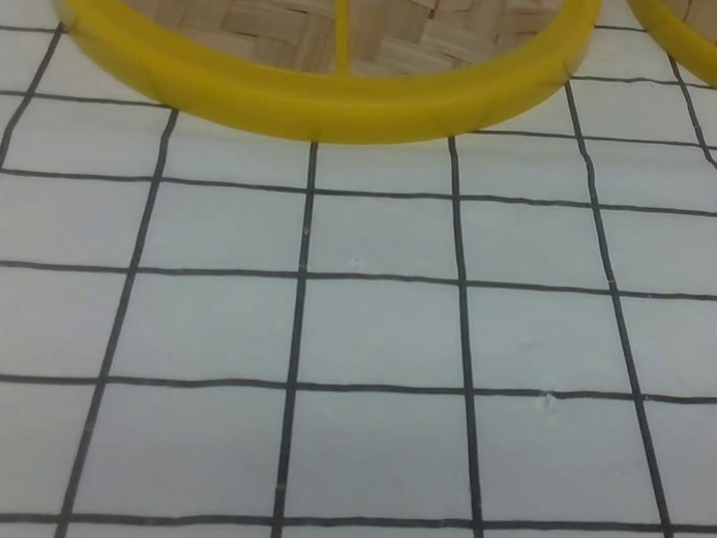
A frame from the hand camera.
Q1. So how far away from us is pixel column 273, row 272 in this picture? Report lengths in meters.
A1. Somewhere near 0.283 m.

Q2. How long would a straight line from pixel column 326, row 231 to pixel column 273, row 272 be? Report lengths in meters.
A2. I'd say 0.024 m.

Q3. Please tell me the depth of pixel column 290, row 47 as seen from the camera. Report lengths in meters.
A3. 0.323 m.

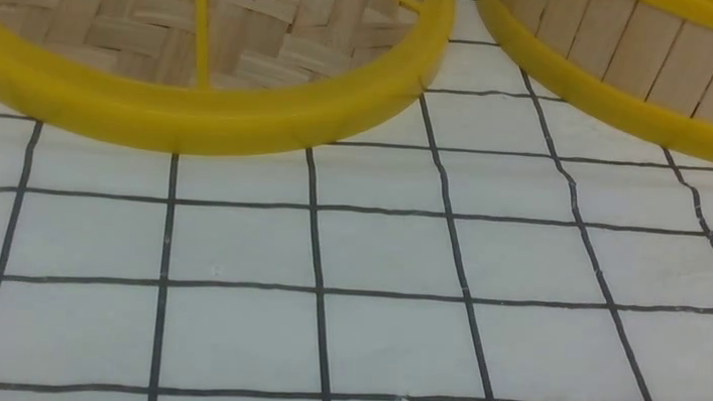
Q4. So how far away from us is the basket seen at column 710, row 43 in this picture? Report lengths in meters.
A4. Somewhere near 0.346 m.

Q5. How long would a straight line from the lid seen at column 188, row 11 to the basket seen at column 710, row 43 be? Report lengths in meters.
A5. I'd say 0.191 m.

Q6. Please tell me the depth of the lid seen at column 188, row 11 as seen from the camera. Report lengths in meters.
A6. 0.336 m.

